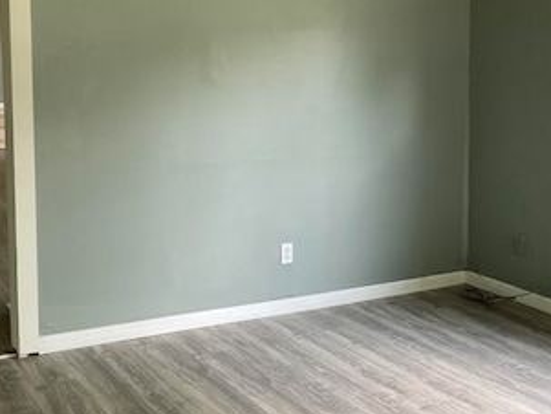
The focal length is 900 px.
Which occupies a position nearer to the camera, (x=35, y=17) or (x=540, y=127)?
(x=35, y=17)

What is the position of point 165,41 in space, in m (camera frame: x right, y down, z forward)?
(-0.53, -0.81, 4.40)

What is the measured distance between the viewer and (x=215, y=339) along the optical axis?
4531 millimetres

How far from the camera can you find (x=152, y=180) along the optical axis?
4.48 m

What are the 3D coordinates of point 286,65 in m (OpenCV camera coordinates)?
(0.06, -0.75, 4.73)

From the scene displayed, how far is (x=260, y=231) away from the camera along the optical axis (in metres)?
4.81

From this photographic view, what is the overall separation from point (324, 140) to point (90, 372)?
176cm

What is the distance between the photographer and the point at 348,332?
183 inches

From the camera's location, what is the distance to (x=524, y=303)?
200 inches

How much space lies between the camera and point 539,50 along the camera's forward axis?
4825 mm

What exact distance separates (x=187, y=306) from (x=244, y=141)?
35.3 inches

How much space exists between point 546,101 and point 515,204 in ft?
2.09

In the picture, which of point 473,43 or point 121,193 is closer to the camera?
point 121,193

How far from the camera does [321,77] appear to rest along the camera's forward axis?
15.9ft

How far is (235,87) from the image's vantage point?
15.1 ft

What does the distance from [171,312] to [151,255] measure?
322 mm

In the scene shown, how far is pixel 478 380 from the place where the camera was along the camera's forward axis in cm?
399

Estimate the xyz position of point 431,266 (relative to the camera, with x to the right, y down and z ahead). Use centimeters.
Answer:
(94, 36, 541)

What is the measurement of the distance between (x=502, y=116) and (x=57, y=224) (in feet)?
8.36

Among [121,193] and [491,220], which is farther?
[491,220]

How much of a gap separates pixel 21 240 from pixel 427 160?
2370 millimetres
